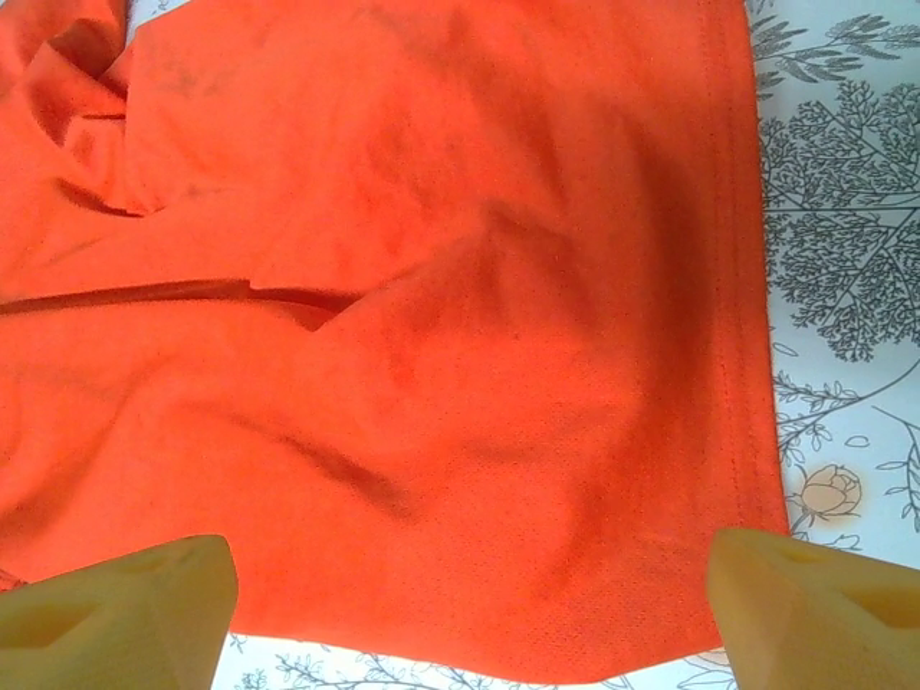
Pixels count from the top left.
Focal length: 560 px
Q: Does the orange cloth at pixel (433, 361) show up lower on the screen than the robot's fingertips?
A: no
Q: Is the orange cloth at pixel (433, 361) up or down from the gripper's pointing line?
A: down
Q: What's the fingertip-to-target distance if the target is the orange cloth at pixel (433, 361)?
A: 14.3 cm
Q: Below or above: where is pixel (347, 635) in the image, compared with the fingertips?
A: below
